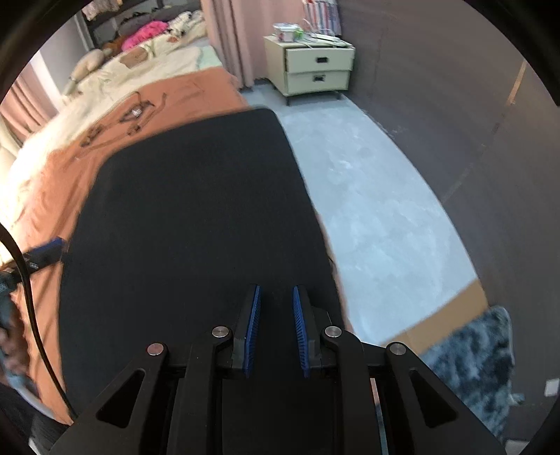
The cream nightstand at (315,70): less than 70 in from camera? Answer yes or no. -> yes
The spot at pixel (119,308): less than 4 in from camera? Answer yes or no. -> no
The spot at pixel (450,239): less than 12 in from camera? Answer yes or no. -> no
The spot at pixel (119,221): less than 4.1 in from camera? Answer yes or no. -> no
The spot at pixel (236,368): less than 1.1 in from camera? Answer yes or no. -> no
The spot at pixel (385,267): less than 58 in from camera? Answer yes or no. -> yes
